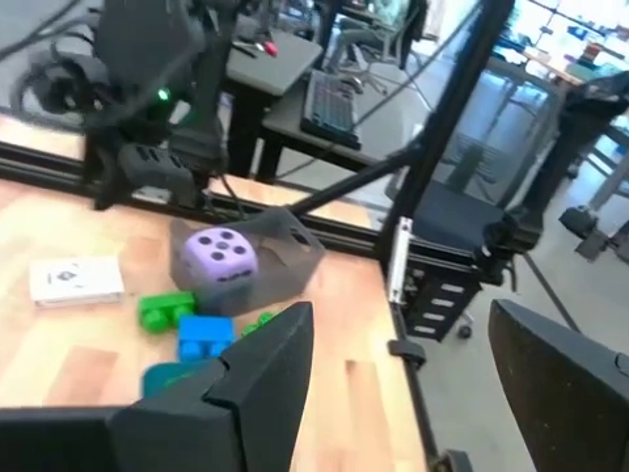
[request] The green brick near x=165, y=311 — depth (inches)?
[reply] Looks like 20.7 inches.
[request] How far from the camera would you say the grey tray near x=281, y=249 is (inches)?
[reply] Its depth is about 27.0 inches.
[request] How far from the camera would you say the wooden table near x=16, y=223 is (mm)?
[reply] Roughly 580 millimeters from the viewpoint.
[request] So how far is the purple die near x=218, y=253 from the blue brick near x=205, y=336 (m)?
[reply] Close to 0.109 meters.
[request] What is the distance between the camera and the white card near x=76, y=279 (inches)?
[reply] The white card near x=76, y=279 sits about 20.7 inches away.
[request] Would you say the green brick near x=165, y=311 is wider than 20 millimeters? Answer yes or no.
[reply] Yes
